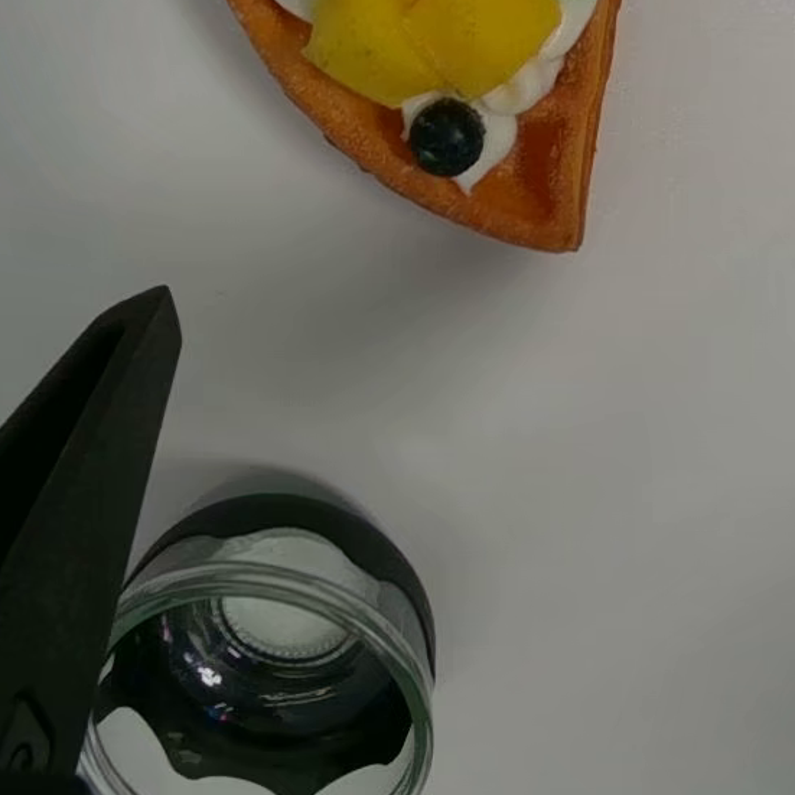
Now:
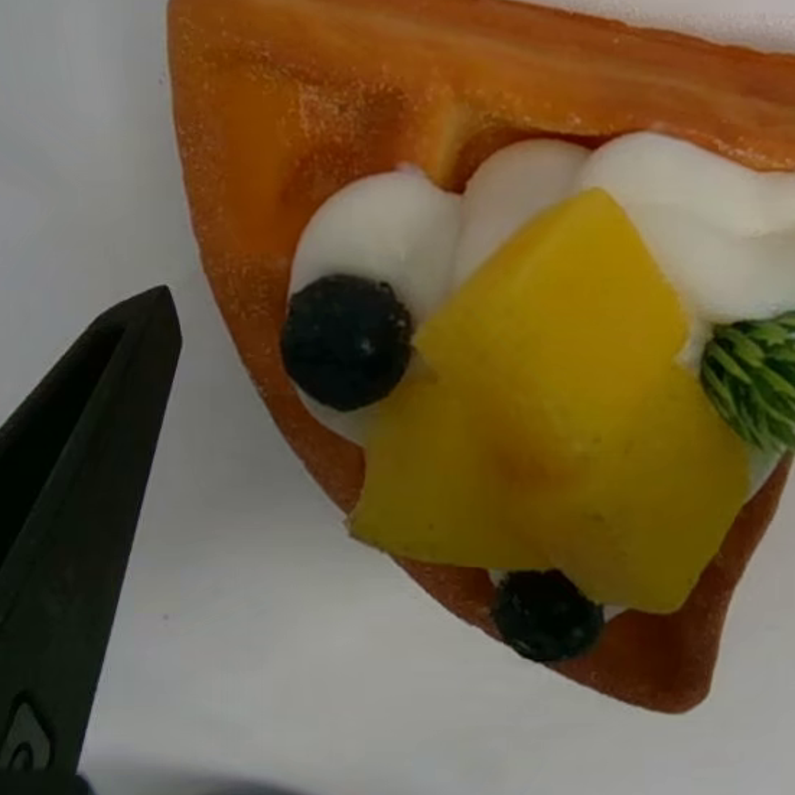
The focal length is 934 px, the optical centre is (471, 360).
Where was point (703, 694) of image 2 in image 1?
[579, 237]
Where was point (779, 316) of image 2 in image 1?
out of view
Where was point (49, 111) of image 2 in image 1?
out of view
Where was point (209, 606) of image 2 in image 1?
[214, 304]
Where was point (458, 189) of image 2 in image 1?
out of view
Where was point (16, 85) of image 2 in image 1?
out of view
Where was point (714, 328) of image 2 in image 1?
out of view
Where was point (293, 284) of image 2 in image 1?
out of view
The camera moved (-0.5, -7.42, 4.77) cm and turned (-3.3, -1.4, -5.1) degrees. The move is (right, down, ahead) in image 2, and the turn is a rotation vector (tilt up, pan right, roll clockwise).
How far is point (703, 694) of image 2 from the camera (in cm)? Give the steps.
In image 1: (579, 237)
Lens distortion: small
With the camera's turn undone = (579, 237) rotated by (3.3, 1.4, 5.1) degrees = (616, 193)
Shift in y = 193 - 694 = -501 px
Pixels from centre = 193 - 360 = -167 px
Depth = (focal length * move down - pixels from centre * move ahead) / shift = (934 * (-7.42) - (-167) * 4.77) / (-501) = (-6930.28 - (-796.59)) / (-501) = -6133.69 / (-501) = 12.2 cm
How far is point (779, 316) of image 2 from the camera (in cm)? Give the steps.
In image 1: out of view, so can't triangulate
Depth ~ 9.1 cm
